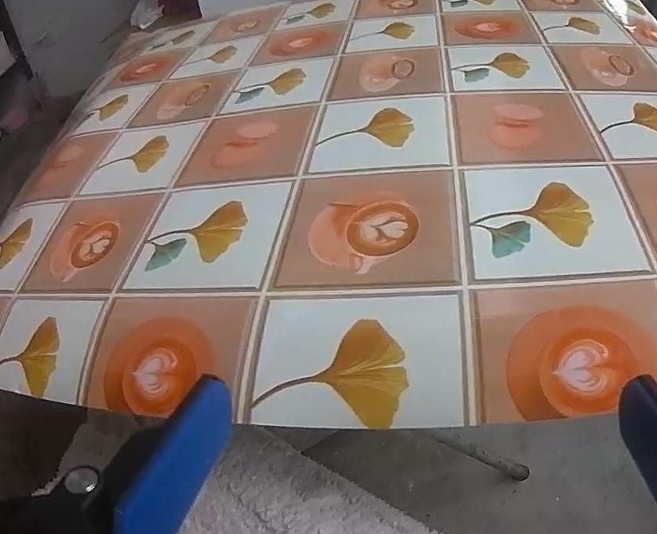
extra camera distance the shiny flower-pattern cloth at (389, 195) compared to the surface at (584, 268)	6.8cm
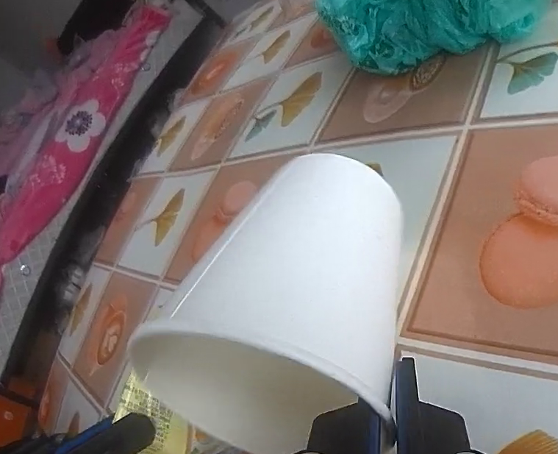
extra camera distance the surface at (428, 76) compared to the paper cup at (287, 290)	11.1cm
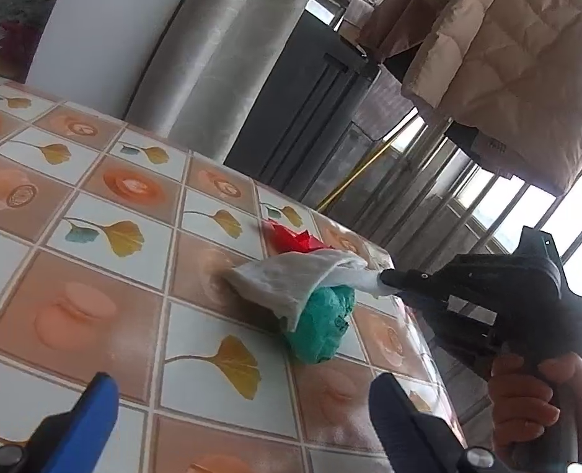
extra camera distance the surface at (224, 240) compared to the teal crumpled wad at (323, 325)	10.1cm
